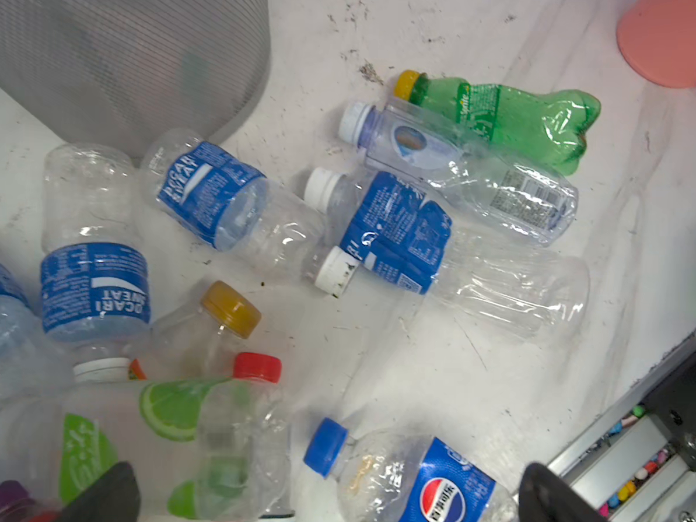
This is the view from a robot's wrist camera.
1. If image x increased to the left instead, would the x of the Pepsi bottle at (429, 515) minus the x of the lilac cap at (9, 493) be positive or negative?
negative
2. Looking through the camera, which side of the lilac cap at (9, 493) does the Pepsi bottle at (429, 515) not sit on, right or left?
left
